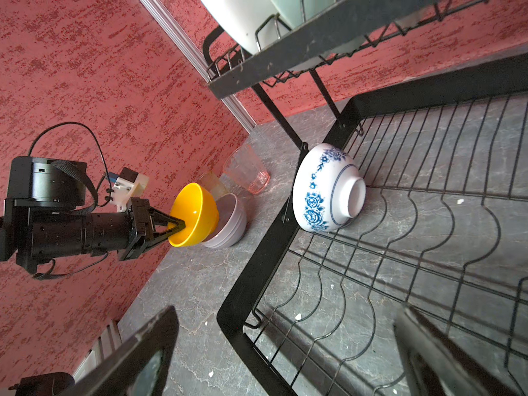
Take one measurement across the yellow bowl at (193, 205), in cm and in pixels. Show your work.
Physical size ≈ 11.1 cm
Opposite edges: (192, 245), (196, 183)
Apparent size = √((196 − 192)² + (245 − 183)²) = 62 px
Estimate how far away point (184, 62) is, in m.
0.72
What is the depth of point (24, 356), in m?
0.51
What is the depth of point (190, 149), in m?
0.74
